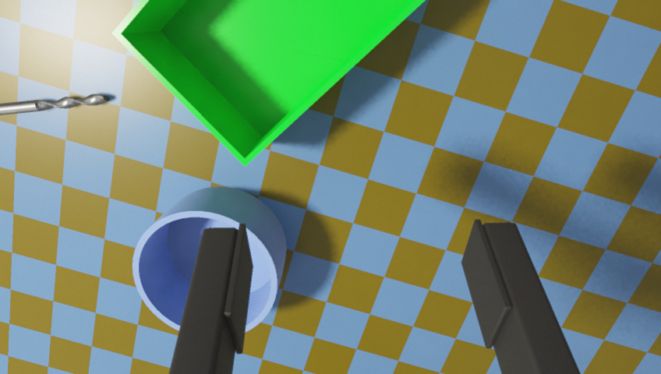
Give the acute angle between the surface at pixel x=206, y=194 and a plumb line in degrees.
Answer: 3
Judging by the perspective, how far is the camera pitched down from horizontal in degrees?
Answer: 69
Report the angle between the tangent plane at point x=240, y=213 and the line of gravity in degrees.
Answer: 0
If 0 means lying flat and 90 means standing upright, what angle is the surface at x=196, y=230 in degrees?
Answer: 0
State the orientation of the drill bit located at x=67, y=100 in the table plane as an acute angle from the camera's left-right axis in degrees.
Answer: 6
